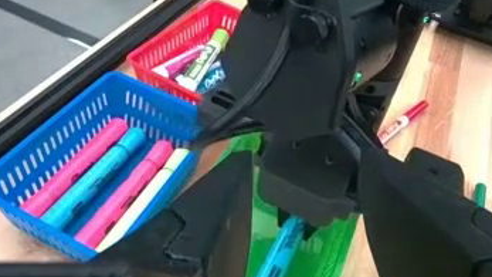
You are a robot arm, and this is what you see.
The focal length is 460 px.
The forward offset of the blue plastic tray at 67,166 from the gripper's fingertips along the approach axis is 0.234 m.
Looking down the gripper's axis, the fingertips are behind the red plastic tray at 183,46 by 0.394 m.
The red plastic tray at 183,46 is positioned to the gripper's left.
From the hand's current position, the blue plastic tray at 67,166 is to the left.
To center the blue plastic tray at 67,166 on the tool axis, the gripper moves 0.175 m left and 0.130 m down.
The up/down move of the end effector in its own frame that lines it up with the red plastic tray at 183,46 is 0.069 m down.
